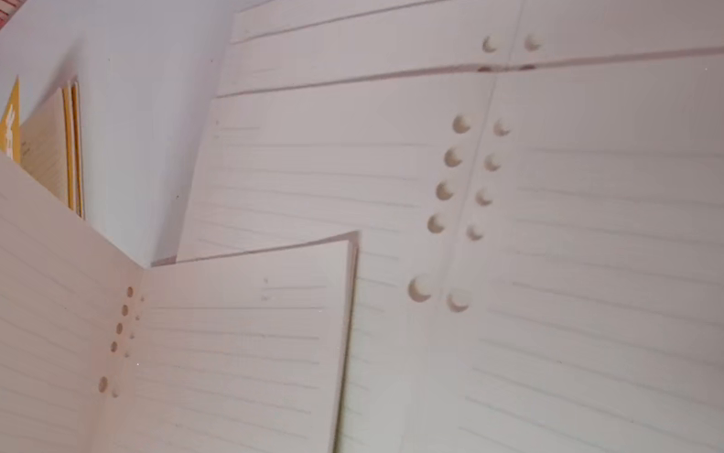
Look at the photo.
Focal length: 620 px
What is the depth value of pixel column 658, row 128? 18.2 centimetres.
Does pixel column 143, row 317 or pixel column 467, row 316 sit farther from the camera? Pixel column 143, row 317.
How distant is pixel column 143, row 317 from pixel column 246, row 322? 7.7 centimetres.
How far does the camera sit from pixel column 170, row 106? 34.2 centimetres.
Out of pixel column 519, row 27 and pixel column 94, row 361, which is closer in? Pixel column 519, row 27.
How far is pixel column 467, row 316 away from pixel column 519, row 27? 8.3 centimetres.
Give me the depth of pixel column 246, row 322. 25.8 centimetres.
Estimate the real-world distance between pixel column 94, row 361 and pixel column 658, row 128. 24.3 centimetres.
